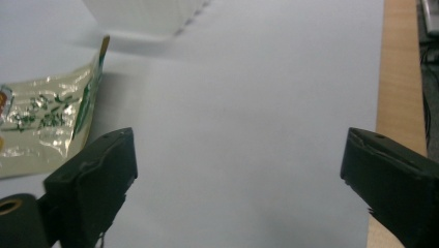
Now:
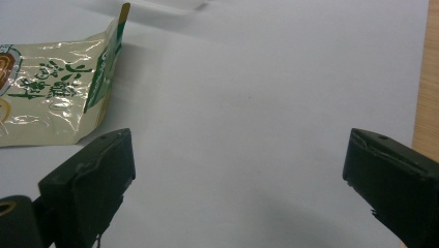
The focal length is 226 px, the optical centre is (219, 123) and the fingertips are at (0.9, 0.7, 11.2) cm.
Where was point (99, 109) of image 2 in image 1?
[84, 133]
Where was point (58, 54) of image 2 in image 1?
[47, 88]
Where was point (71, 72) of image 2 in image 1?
[60, 104]
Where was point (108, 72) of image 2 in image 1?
[92, 100]
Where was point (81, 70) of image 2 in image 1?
[69, 101]
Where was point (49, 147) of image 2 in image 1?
[40, 175]
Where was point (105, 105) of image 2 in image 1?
[88, 130]
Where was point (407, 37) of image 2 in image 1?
[366, 42]
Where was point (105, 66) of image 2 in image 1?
[90, 95]
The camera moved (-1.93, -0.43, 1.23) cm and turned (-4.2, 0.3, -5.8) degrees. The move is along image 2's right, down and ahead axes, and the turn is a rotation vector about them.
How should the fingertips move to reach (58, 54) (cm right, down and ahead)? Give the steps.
In image 1: (47, 88)
Lens distortion: small
With the camera's turn undone = (47, 88) rotated by (4.2, -0.3, 5.8) degrees = (48, 53)
Parallax in x = 48 - 58 = -10 px
Pixels from centre = 48 - 219 = -171 px
Depth = (focal length × move right - pixels from centre × move ahead) / parallax = (226 × (-1.93) - (-171) × 1.23) / (-10) = (-436.18 - (-210.33)) / (-10) = -225.85 / (-10) = 22.6 cm
Right of the camera ≈ -16.3 cm
Down from the camera ≈ -7.1 cm
Offset = (right, down, depth) - fingertips = (-16.3, -7.1, 22.6) - (0.9, 0.7, 11.2) = (-17.2, -7.8, 11.4) cm
Between the fingers? no
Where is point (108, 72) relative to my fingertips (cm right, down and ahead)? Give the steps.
In image 1: (92, 100)
Lens distortion: small
With the camera's turn undone = (92, 100) rotated by (4.2, -0.3, 5.8) degrees = (93, 70)
Parallax in x = 93 - 108 = -15 px
Pixels from centre = 93 - 219 = -126 px
Depth = (focal length × move right - pixels from centre × move ahead) / parallax = (226 × (-1.93) - (-126) × 1.23) / (-15) = (-436.18 - (-154.98)) / (-15) = -281.2 / (-15) = 18.7 cm
Right of the camera = (x - centre x) × depth / focal length = (108 - 219) × 18.7 / 226 = -9.2 cm
Down from the camera = (y - centre y) × depth / focal length = (72 - 123) × 18.7 / 226 = -4.2 cm
Offset = (right, down, depth) - fingertips = (-9.2, -4.2, 18.7) - (0.9, 0.7, 11.2) = (-10.1, -4.9, 7.5) cm
Between the fingers? no
